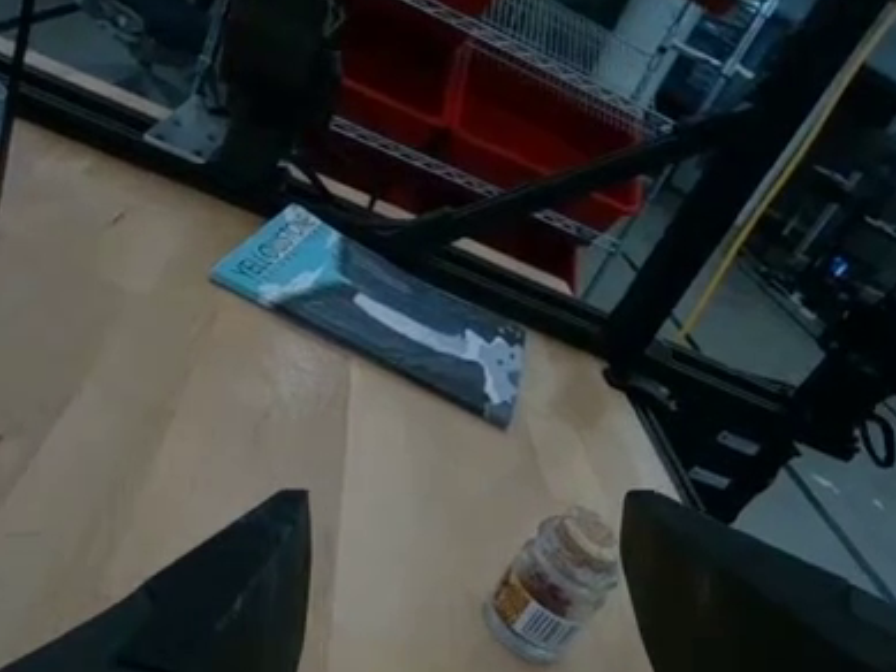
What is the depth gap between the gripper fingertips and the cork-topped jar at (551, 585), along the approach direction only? 165 millimetres
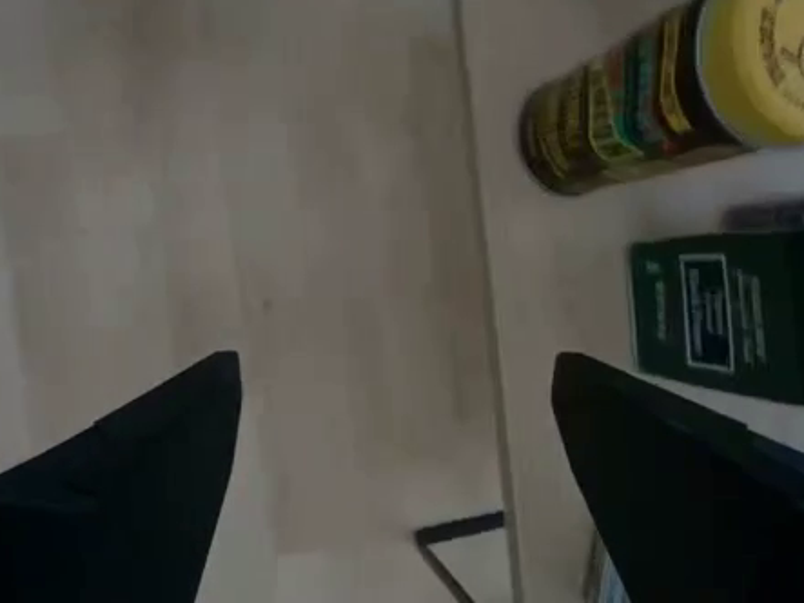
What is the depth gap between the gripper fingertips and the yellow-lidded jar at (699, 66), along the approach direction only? 68 millimetres
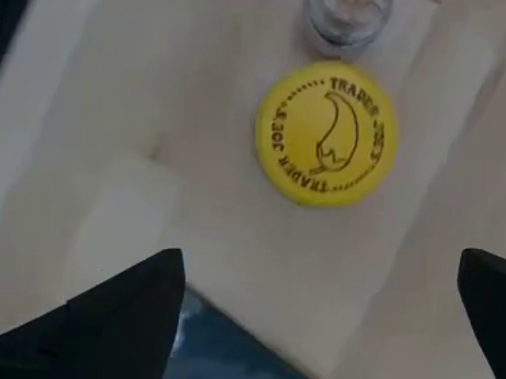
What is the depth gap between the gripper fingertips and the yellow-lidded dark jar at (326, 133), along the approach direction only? 48 millimetres
